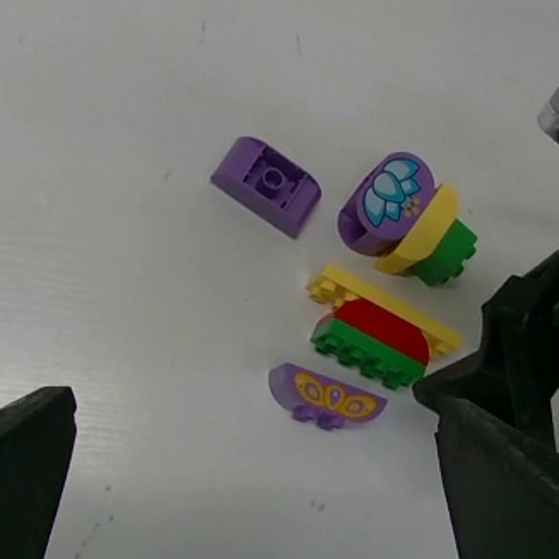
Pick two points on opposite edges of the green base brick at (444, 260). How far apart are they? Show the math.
True span ~ 4.2 cm
Opposite edges: (424, 283), (471, 232)
Span in the image = sqrt((471 - 424)**2 + (283 - 232)**2) = 69 px
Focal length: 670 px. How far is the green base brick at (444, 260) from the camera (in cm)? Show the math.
Distance = focal length * true span / span in the image = 670 * 4.2 / 69 = 40.8 cm
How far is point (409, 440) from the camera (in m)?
0.41
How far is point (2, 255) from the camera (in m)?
0.36
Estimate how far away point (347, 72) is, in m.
0.45
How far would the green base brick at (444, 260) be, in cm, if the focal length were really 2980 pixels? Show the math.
Distance = focal length * true span / span in the image = 2980 * 4.2 / 69 = 181.4 cm
